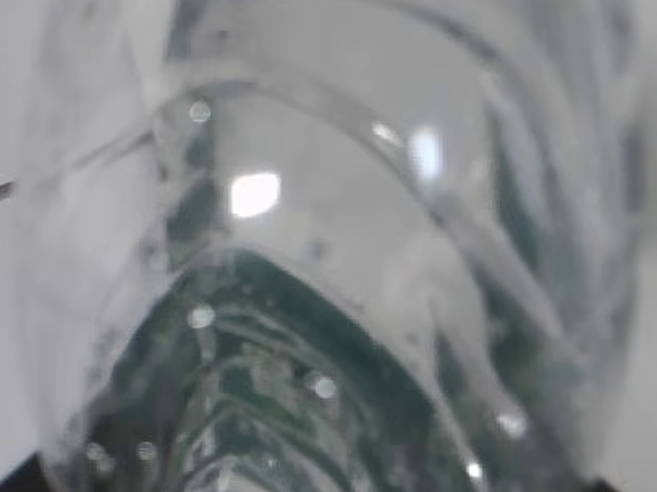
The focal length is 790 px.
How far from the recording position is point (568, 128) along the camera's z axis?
241 millimetres

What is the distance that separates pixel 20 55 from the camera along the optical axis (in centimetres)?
38.1

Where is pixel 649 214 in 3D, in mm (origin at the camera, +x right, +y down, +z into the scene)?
(96, -10, 244)

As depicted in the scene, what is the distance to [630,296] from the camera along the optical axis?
26.0 cm

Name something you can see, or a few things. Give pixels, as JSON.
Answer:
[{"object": "ribbed clear Yibao mineral water", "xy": [327, 245]}]

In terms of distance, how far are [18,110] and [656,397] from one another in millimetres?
306

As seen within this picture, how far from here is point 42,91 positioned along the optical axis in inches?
15.06

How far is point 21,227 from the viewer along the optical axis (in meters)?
0.397

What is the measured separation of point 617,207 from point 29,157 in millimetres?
277

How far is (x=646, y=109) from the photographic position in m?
0.229

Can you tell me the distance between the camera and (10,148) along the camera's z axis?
385 millimetres

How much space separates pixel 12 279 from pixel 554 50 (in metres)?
0.291

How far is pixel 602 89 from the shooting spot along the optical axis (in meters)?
0.231

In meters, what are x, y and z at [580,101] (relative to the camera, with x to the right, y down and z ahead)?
(0.074, -0.043, 0.237)
